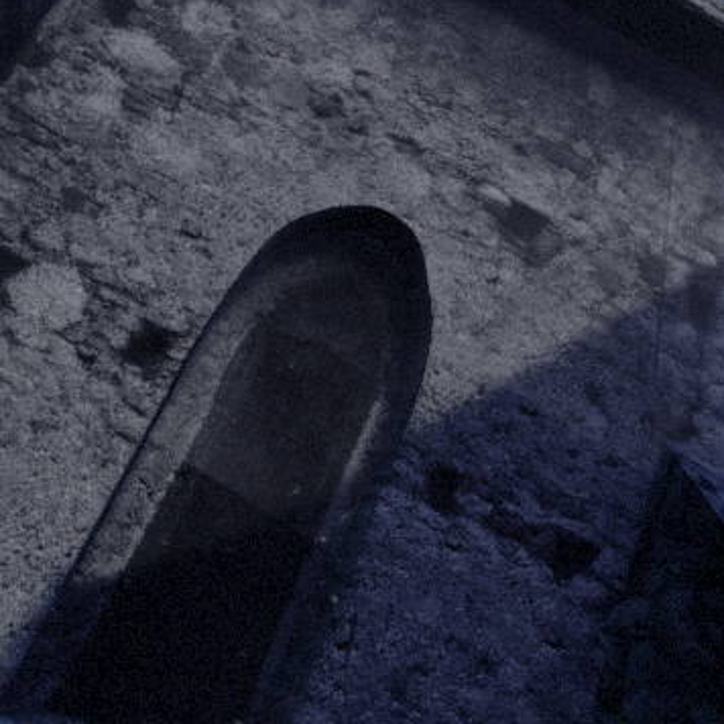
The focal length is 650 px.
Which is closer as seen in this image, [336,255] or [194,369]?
[194,369]

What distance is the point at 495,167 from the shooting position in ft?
11.2

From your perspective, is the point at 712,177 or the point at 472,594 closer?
the point at 472,594

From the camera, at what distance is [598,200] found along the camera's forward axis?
11.6ft

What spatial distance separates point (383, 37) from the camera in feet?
11.1

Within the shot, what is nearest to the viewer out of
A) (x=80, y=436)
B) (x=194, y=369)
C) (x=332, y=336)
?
(x=80, y=436)

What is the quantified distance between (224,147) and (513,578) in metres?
2.37

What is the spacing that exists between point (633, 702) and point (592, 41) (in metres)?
3.31

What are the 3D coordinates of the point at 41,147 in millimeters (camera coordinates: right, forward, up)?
(-1479, 2777, 991)

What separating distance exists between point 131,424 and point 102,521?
0.55 meters

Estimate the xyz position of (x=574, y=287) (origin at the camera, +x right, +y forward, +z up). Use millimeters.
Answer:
(1052, 3395, 392)

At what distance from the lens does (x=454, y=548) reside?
2.98m

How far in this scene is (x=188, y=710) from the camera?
2892 millimetres

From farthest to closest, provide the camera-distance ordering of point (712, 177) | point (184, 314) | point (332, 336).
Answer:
point (712, 177)
point (332, 336)
point (184, 314)

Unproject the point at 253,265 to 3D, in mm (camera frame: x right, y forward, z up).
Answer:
(-557, 3201, 495)

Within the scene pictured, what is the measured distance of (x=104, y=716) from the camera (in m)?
2.80

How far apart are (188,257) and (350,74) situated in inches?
52.2

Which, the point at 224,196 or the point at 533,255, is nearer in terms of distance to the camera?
the point at 224,196

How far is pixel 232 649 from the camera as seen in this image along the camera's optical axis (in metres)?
2.98

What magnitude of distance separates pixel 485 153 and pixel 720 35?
142 centimetres

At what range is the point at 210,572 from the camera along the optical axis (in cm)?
301

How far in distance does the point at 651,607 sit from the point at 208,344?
224 centimetres

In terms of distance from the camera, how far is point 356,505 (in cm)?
321
